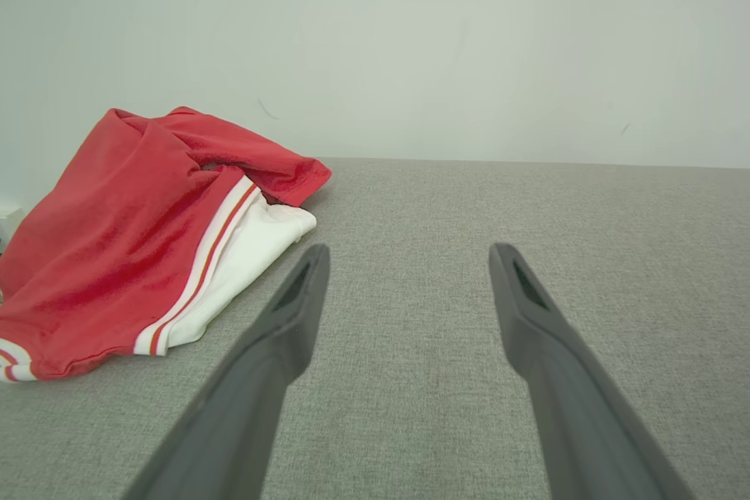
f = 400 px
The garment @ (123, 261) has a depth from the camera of 26.1 cm.
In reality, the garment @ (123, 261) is 22.6 cm wide.
